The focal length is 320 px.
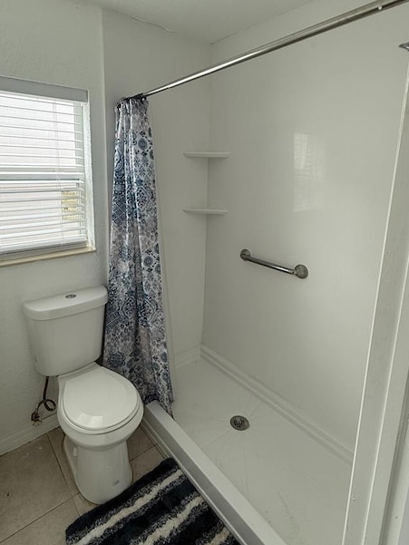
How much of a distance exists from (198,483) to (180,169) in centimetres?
167

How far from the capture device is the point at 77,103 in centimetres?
155

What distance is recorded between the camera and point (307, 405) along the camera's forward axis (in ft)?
6.50

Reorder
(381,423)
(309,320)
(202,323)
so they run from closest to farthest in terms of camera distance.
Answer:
(381,423) < (309,320) < (202,323)

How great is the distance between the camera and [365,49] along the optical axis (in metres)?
1.31

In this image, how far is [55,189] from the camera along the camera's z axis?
5.30 ft

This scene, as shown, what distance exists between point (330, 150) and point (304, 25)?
65cm

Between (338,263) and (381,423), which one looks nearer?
(381,423)

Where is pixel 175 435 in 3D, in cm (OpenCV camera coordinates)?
(-16, 81, 178)

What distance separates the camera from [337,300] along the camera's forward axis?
1694 mm

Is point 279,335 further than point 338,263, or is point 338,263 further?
point 279,335

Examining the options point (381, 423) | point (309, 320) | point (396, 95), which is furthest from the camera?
point (309, 320)

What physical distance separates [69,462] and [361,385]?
1507 mm

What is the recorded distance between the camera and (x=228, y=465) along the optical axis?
1.76 meters

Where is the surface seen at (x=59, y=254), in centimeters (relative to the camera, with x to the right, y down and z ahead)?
(-76, -11, 165)

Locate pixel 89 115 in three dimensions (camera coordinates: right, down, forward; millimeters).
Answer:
(-604, -828, 1545)

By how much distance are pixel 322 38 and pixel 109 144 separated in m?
1.18

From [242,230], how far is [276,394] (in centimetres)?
103

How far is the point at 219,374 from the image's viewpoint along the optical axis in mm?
2385

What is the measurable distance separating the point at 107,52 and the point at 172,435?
200 centimetres

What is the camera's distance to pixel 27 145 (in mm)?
1462

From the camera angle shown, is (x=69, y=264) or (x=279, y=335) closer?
(x=69, y=264)

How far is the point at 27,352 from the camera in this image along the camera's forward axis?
170 centimetres
